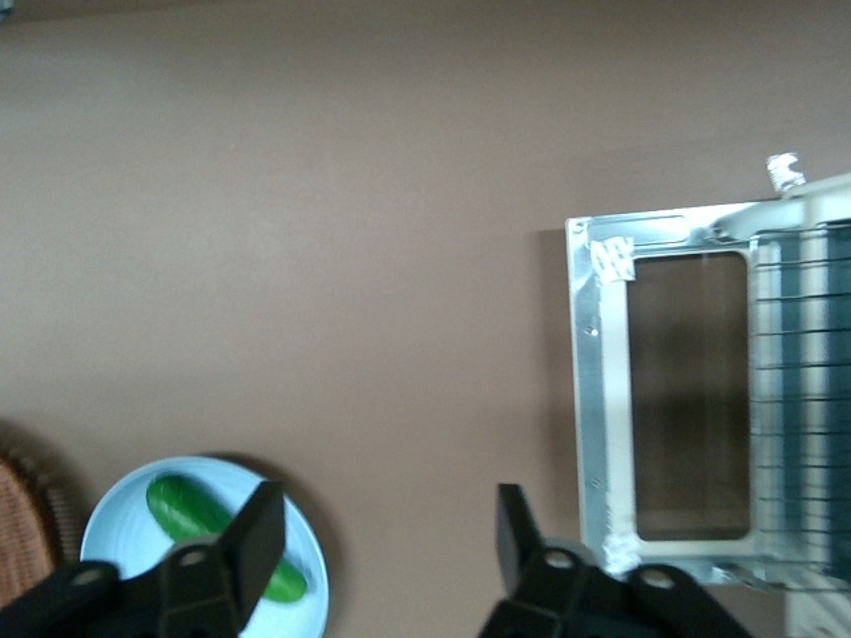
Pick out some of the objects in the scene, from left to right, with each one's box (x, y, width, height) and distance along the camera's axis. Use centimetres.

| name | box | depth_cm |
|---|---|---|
| brown wicker basket | [0, 421, 84, 186] | 44.7 |
| light blue plate | [81, 457, 249, 181] | 46.1 |
| green cucumber | [146, 475, 161, 127] | 43.0 |
| metal toaster oven | [566, 175, 285, 462] | 41.6 |

